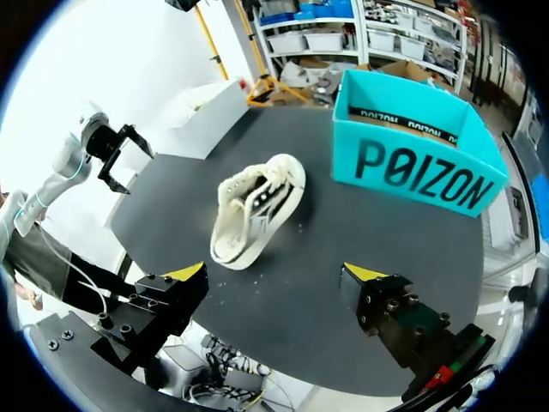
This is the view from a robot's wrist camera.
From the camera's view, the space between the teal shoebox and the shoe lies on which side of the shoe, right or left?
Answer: right
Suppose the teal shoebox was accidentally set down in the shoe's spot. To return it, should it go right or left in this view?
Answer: right
